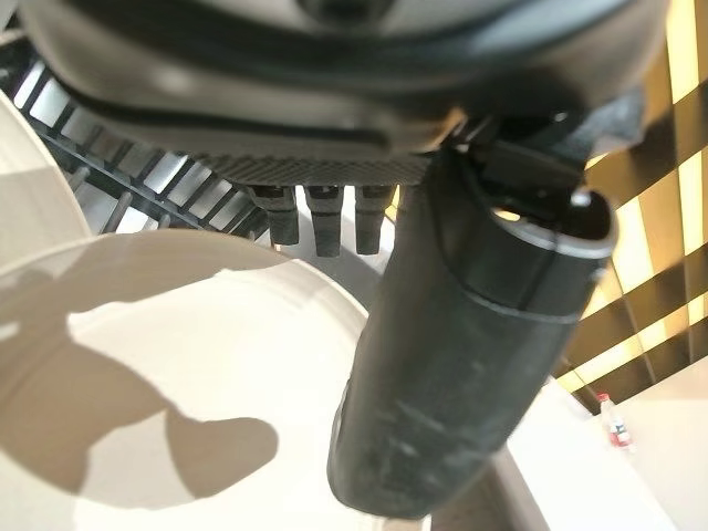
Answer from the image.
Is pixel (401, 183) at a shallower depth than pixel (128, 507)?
yes

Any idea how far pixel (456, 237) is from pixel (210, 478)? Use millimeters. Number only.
152

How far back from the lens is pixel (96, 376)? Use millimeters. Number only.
140

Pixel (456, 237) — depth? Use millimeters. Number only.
58

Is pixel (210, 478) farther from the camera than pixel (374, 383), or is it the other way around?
pixel (210, 478)

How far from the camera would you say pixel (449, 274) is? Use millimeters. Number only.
61

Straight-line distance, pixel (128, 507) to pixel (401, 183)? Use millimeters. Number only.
151

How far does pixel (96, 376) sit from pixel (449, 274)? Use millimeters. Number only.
156

